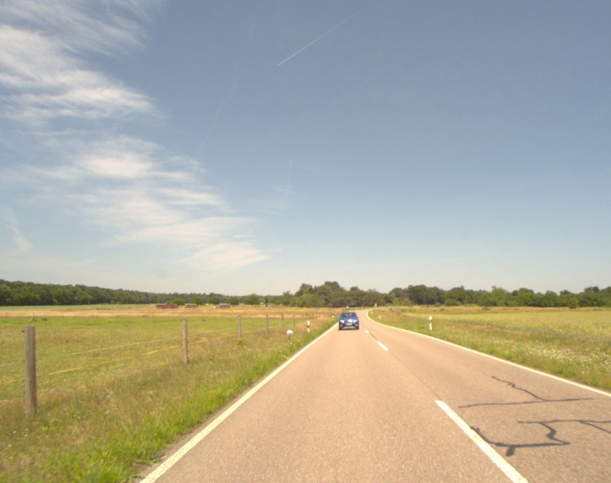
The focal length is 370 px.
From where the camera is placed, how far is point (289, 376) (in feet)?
30.0

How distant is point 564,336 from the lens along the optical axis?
722 inches

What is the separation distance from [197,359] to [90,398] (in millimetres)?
5394

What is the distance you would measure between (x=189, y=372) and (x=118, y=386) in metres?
2.24

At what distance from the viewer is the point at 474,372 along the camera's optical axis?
8808 mm

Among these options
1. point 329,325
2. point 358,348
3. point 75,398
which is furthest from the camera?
point 329,325

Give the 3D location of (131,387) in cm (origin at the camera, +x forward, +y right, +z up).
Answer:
(743, -341, -292)

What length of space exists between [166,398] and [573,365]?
10.2 meters

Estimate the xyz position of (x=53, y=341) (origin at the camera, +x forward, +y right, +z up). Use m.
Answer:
(19.00, -12.04, -4.97)

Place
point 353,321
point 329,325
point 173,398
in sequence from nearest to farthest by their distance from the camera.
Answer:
point 173,398
point 353,321
point 329,325

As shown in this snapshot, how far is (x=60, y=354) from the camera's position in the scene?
1506 cm

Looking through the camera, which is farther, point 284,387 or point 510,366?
point 510,366

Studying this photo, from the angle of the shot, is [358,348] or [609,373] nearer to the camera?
[609,373]

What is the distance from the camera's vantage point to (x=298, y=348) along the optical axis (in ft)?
50.3

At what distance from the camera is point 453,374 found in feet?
28.0

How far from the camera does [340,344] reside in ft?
56.5

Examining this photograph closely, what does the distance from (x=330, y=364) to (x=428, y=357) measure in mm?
3485

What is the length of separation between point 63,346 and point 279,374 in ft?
41.5

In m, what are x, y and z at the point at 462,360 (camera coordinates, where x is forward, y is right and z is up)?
(10.99, 5.04, -3.75)

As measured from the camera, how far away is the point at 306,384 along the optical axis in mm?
8081

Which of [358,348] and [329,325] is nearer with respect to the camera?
[358,348]

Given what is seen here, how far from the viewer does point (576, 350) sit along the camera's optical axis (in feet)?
42.8

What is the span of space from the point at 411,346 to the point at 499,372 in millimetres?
7139
